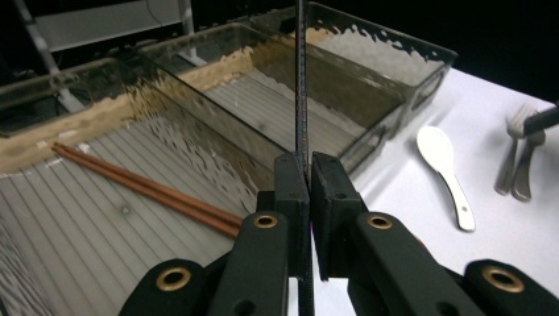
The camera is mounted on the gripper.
Query: Verify: the thin black chopstick seen at (301, 79) has smaller depth from the camera than the surface at (176, 132). Return a boolean.
Result: true
Query: Which is closest to the camera between the surface at (73, 175) and the surface at (423, 116)?
Result: the surface at (73, 175)
Query: Range to the surface at (389, 57)?
Result: 46 cm
Query: distance from camera to the surface at (82, 291)?
Result: 20 cm
Query: Which object, the surface at (137, 250) or the surface at (114, 73), has more distance to the camera?
Result: the surface at (114, 73)
Query: How far from the surface at (114, 73) is the thin black chopstick seen at (301, 79)?
Result: 27 cm
Query: Estimate, in the real 3D scene, the distance from the surface at (73, 175) to the surface at (82, 291).
Result: 12 cm
Query: distance the surface at (137, 250) and the surface at (389, 57)
Result: 44 cm
